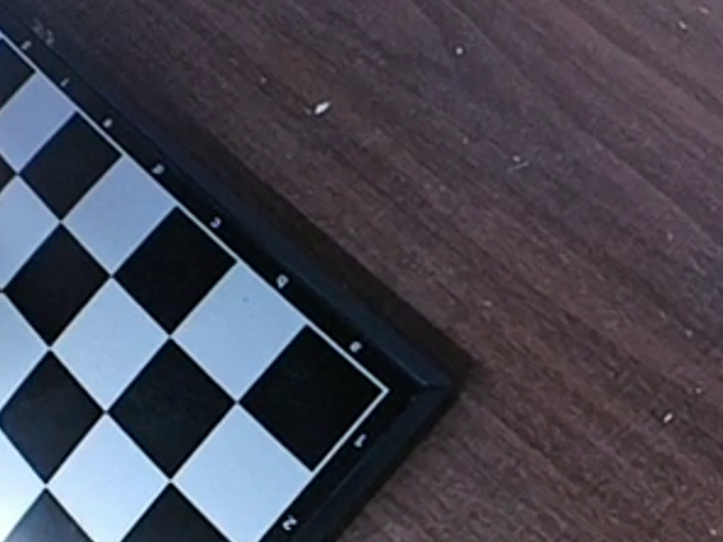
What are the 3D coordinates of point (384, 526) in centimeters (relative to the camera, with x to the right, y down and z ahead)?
(0.6, 7.6, 24.1)

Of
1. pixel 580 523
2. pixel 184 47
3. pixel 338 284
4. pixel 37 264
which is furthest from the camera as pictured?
pixel 184 47

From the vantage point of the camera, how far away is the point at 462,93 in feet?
0.941

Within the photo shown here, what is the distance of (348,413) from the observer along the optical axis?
0.782 feet

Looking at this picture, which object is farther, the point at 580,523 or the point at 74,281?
the point at 74,281

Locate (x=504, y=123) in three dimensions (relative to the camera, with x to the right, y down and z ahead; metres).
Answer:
(0.048, -0.051, 0.280)

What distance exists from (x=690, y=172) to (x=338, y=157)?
12.0cm

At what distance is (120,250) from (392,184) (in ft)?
0.307

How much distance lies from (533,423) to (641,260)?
0.064 m

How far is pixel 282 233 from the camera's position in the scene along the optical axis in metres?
0.280

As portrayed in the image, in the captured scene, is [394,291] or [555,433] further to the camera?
[394,291]

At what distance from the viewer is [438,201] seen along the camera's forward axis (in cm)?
27.4

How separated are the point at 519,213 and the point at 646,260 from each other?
4.4cm

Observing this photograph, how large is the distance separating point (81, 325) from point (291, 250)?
7.5cm

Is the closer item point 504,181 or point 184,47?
point 504,181

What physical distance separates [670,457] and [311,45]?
0.194m

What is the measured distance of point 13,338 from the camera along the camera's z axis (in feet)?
0.878

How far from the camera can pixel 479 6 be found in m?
0.299

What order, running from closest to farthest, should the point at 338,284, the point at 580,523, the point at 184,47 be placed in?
1. the point at 580,523
2. the point at 338,284
3. the point at 184,47

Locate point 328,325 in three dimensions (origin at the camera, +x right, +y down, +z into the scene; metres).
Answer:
(-0.010, 0.016, 0.248)

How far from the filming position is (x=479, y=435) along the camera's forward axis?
0.804 ft

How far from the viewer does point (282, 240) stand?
261 millimetres

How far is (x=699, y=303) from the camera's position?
24.6 cm
